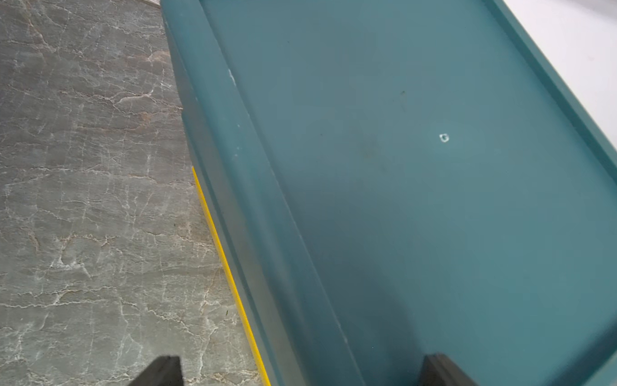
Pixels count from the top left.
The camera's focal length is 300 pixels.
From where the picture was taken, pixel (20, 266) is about 0.26 m away.
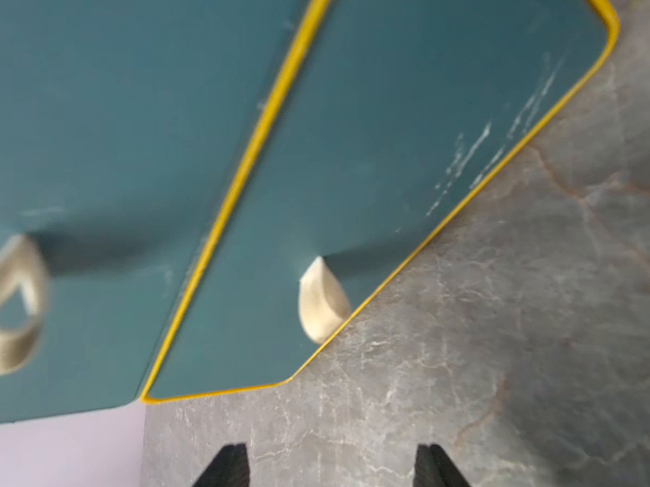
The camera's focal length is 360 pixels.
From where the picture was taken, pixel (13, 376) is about 0.11 m away.
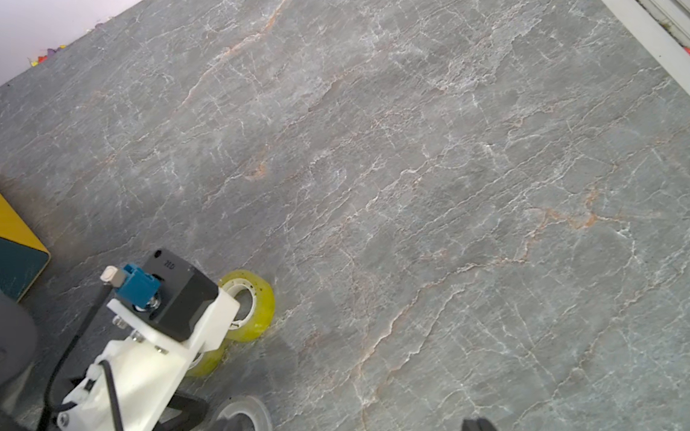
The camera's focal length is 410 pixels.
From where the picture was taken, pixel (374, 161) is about 0.33 m away.
